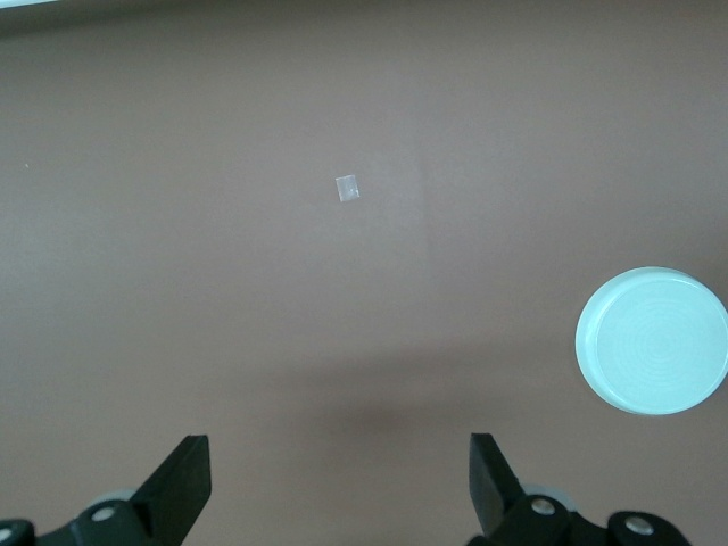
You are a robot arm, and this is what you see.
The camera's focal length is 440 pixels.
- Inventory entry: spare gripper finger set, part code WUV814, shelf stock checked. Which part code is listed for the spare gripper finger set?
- WUV814
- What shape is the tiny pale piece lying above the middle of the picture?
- Roughly square
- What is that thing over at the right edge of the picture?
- It's a pale turquoise disc-like object with a raised rim, perhaps a lid or a shallow dish.
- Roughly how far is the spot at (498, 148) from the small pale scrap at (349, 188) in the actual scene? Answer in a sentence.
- The actual distance between the spot at (498, 148) and the small pale scrap at (349, 188) is close to 18.4 centimetres.
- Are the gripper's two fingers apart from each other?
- Yes, there is a wide gap between the two fingers.
